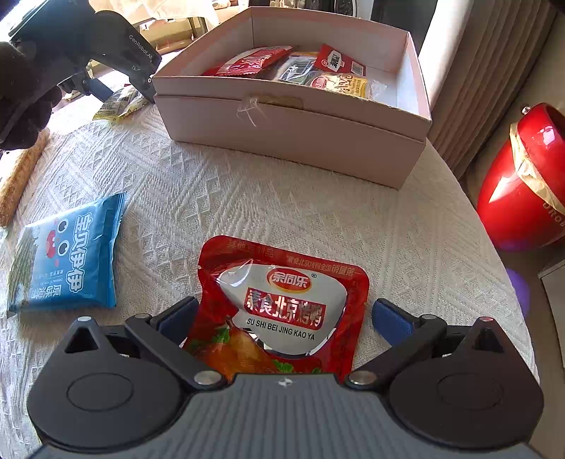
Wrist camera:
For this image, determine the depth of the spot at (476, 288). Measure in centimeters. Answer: Roughly 15.6 centimeters.
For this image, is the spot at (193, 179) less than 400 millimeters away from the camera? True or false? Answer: True.
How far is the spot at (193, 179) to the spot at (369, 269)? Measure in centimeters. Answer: Roughly 14.5 centimeters.
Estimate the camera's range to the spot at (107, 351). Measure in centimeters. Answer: Roughly 5.8 centimeters.
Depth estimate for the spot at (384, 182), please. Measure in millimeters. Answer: Roughly 187 millimeters.
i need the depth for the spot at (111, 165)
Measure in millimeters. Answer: Roughly 203 millimeters.
